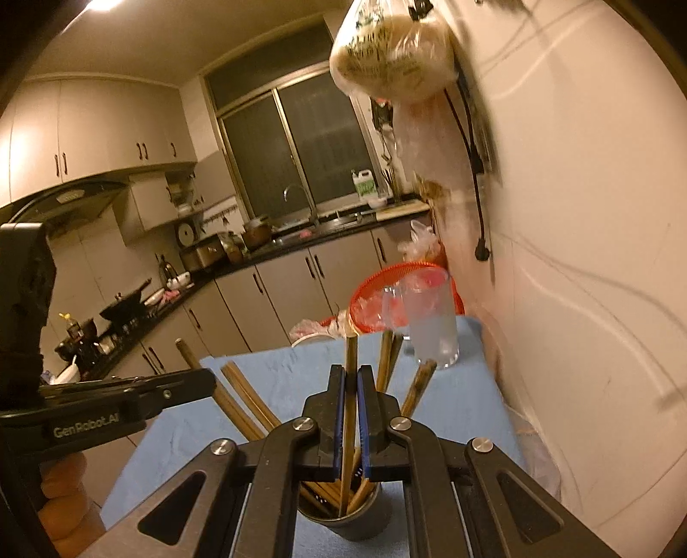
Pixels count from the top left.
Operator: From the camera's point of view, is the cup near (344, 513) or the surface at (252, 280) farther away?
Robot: the surface at (252, 280)
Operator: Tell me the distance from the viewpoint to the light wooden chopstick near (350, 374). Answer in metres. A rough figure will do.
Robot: 0.12 metres
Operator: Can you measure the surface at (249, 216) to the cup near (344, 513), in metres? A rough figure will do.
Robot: 2.20 metres
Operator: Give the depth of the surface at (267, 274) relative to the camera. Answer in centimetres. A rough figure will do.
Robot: 156 centimetres
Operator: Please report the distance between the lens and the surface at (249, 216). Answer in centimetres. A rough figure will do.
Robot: 200 centimetres
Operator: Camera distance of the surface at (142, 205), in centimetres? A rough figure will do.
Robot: 126 centimetres
